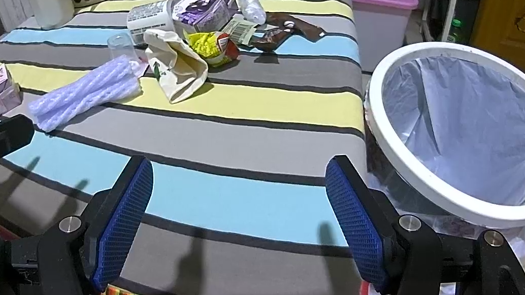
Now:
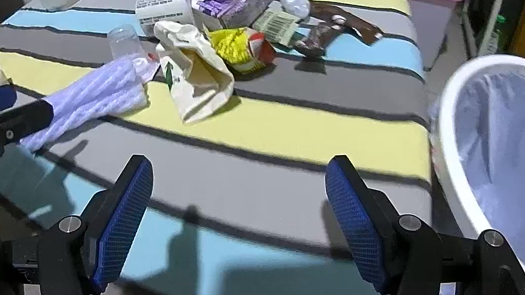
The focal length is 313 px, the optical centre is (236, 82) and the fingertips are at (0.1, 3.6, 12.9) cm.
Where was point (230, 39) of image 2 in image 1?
[204, 40]
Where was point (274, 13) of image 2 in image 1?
[237, 22]
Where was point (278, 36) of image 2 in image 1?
[241, 38]
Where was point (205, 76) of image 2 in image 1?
[185, 68]
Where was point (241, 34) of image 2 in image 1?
[212, 36]
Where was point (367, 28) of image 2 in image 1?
[313, 29]
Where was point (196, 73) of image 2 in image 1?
[179, 66]
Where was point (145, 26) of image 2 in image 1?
[135, 35]
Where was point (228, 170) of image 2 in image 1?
[206, 131]
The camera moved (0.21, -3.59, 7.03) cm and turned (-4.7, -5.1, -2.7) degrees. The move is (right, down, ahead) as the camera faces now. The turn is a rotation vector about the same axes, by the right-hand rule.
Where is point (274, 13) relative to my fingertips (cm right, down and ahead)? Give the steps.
In image 1: (237, 22)
Lens distortion: small
Corrected for the turn = (237, 22) rotated by (4.7, 5.1, 2.7) degrees = (269, -5)
Shift in y = -5 − 13 = -18 px
Pixels from centre = -5 − 82 = -87 px
Depth = (focal length × move down − pixels from centre × move ahead) ÷ shift = (313 × (-3.59) − (-87) × 7.03) ÷ (-18) = (-1123.67 − (-611.61)) ÷ (-18) = -512.06 ÷ (-18) = 28.4 cm
Right of the camera ≈ 3.5 cm
Down from the camera ≈ -6.4 cm
From the fingertips = (right, down, depth) − fingertips = (3.5, -6.4, 28.4) − (0.1, 3.6, 12.9) = (3.4, -10.0, 15.5) cm
Between the fingers? no
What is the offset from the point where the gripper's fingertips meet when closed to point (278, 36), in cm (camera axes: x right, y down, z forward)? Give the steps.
In image 1: (241, 38)
Lens distortion: small
Corrected for the turn = (241, 38) rotated by (4.7, 5.1, 2.7) degrees = (272, 12)
Shift in y = 12 − 36 = -24 px
Pixels from centre = 12 − 82 = -70 px
Depth = (focal length × move down − pixels from centre × move ahead) ÷ shift = (313 × (-3.59) − (-70) × 7.03) ÷ (-24) = (-1123.67 − (-492.1)) ÷ (-24) = -631.57 ÷ (-24) = 26.3 cm
Right of the camera ≈ 3.5 cm
Down from the camera ≈ -4.0 cm
From the fingertips = (right, down, depth) − fingertips = (3.5, -4.0, 26.3) − (0.1, 3.6, 12.9) = (3.4, -7.6, 13.4) cm
Between the fingers? no
